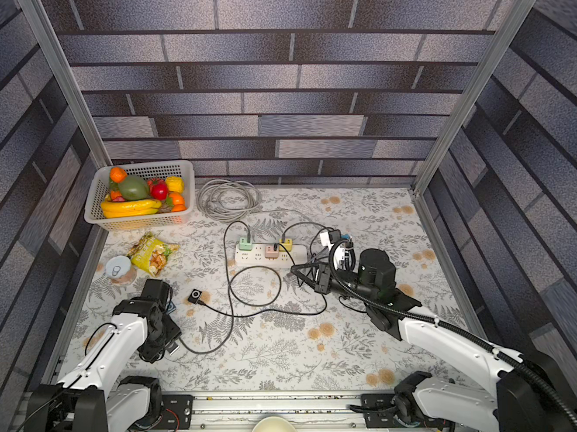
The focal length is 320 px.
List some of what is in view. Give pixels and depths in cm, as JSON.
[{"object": "green charger plug", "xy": [244, 245], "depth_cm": 98.9}, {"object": "pink charger plug", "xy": [271, 254], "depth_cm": 98.7}, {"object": "yellow charger plug", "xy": [288, 243], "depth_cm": 98.3}, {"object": "yellow corn chips bag", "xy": [147, 252], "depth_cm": 99.3}, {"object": "white plastic fruit basket", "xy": [184, 169], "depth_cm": 118.0}, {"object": "coiled grey cable", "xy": [226, 201], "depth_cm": 119.4}]
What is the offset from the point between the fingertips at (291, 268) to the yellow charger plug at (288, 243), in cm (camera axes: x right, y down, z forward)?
1.7, -4.2, 21.2
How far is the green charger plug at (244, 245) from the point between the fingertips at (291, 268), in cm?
25.1
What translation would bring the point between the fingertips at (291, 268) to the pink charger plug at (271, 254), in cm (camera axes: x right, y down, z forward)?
-3.6, -0.8, 21.5
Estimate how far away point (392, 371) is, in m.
0.82
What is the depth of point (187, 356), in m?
0.84
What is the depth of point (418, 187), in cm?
125.8
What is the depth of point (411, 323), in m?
0.57
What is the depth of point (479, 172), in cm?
94.4
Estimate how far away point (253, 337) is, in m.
0.87
